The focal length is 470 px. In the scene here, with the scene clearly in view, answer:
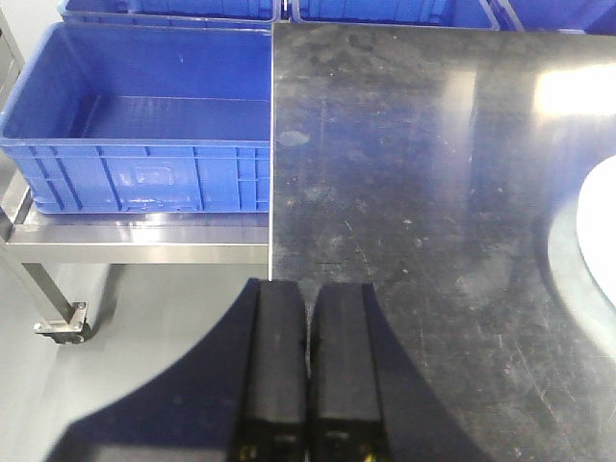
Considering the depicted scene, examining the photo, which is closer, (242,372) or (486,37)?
(242,372)

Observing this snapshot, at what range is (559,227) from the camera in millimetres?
338

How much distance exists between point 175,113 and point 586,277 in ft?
2.78

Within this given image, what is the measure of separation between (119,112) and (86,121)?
68 millimetres

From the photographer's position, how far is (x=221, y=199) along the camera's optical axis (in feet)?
2.67

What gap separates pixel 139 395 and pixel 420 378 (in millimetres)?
47

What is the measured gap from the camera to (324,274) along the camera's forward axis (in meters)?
0.30

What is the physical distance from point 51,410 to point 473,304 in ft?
3.26

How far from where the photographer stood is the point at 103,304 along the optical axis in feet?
3.80

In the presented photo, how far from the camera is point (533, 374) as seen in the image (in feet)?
0.87

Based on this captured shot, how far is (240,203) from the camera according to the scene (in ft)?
2.69

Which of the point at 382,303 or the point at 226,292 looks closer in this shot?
the point at 382,303

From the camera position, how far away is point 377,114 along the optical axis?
1.331 feet

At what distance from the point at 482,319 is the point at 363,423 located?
235mm

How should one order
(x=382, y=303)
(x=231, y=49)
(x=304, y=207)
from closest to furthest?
1. (x=382, y=303)
2. (x=304, y=207)
3. (x=231, y=49)

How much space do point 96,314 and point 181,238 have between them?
1.620 feet

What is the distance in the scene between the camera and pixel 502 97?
431 millimetres

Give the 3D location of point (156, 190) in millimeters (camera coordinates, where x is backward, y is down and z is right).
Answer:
(-785, -32, -231)

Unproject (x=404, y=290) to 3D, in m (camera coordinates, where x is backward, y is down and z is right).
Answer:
(-0.294, 0.050, 0.066)

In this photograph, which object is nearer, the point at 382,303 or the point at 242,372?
the point at 242,372

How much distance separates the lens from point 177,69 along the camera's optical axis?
975 millimetres

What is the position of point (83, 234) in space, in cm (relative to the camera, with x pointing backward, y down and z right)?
(-78.5, 4.1, -34.9)

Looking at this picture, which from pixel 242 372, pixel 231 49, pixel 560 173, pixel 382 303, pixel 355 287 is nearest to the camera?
pixel 242 372
